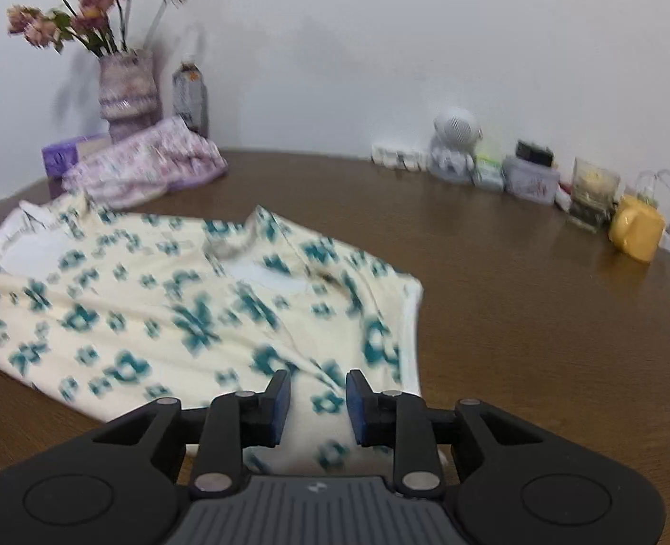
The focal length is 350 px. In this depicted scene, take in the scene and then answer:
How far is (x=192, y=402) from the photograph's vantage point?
0.523ft

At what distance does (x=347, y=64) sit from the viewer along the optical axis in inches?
23.50

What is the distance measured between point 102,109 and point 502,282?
79.1 cm

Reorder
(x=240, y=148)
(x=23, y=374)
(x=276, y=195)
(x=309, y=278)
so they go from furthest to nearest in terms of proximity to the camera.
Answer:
1. (x=240, y=148)
2. (x=276, y=195)
3. (x=309, y=278)
4. (x=23, y=374)

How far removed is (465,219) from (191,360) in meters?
0.38

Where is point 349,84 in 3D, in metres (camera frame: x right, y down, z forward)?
(0.031, -0.362, 0.617)

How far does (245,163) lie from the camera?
0.59m

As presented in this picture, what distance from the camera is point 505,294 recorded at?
0.959 ft

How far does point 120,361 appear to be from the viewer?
0.18 meters

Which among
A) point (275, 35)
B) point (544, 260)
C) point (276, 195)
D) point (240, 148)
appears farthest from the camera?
point (240, 148)

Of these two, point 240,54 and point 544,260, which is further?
point 240,54

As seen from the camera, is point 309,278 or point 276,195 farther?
point 276,195

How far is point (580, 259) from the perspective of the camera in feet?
1.24

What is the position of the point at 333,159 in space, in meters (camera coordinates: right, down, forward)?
(-0.002, -0.209, 0.640)

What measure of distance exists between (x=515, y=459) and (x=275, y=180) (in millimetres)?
502

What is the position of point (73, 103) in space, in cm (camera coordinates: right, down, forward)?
(-71.5, -48.7, 70.8)

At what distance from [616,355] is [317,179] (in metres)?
0.45

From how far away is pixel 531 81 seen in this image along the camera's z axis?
21.03 inches

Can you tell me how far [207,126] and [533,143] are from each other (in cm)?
67.7

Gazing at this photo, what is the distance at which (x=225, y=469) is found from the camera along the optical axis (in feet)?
0.19

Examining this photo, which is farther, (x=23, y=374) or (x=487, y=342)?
(x=487, y=342)

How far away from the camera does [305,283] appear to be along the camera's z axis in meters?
0.27

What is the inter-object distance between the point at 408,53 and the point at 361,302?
0.56 meters
